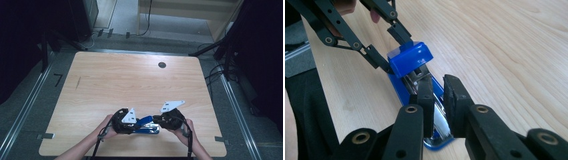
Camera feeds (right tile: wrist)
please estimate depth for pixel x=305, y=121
23.1 cm
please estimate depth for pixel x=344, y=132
18.7 cm
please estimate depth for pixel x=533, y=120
16.9 cm
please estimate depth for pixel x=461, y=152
16.4 cm
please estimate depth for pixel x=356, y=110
19.7 cm
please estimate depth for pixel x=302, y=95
24.3 cm
